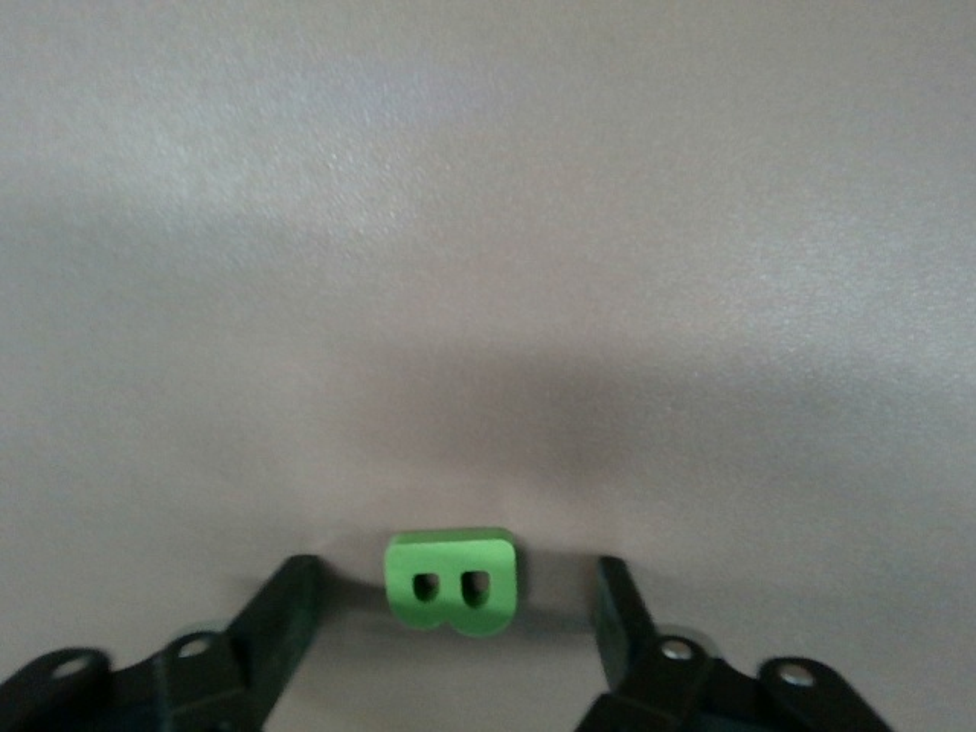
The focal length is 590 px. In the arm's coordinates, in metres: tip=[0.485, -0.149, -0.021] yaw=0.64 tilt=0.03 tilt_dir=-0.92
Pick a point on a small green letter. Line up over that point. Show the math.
Small green letter: at (452, 575)
Spot straight below the gripper: (455, 596)
Offset right in the image ≈ 0.000 m
Offset up in the image ≈ 0.017 m
Image right, in the arm's axes = (cos(yaw), sin(yaw)) = (cos(0.64), sin(0.64)) = (0.802, 0.597)
Image up, in the arm's axes = (-sin(yaw), cos(yaw)) = (-0.597, 0.802)
Move = offset right × image right + offset up × image up = 0.000 × (0.802, 0.597) + 0.017 × (-0.597, 0.802) = (-0.010, 0.014) m
New position = tip + move = (0.485, -0.149) + (-0.010, 0.014) = (0.475, -0.135) m
Length of the move = √((-0.010)² + 0.014²) = 0.017 m
Lined up before moving (within 0.02 m)? 0.017 < 0.02, so yes
